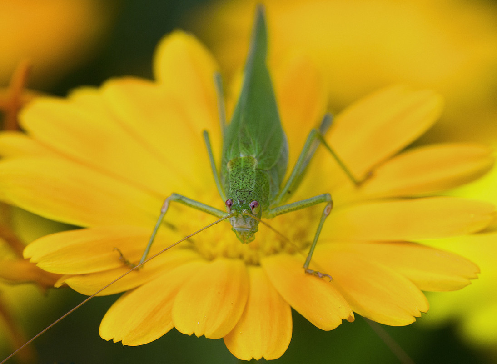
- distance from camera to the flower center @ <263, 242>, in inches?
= 3.7
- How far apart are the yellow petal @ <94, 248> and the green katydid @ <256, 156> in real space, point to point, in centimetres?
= 2.4
